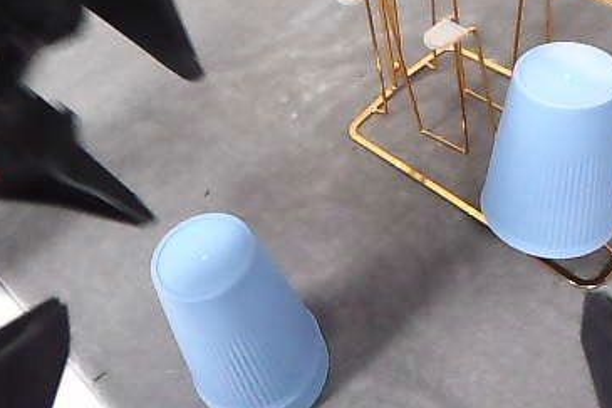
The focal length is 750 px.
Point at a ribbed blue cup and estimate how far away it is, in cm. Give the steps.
Pixel: (250, 341)
Edges: (178, 346), (297, 296)
Size in the image = sqrt((297 - 178)^2 + (346 - 296)^2) = 129 px
Physical size ≈ 7.2 cm
Depth = focal length * physical size / size in the image = 750 * 7.2 / 129 = 41.9 cm
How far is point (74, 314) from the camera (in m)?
0.549
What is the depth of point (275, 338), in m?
0.419
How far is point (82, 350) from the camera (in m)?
0.526
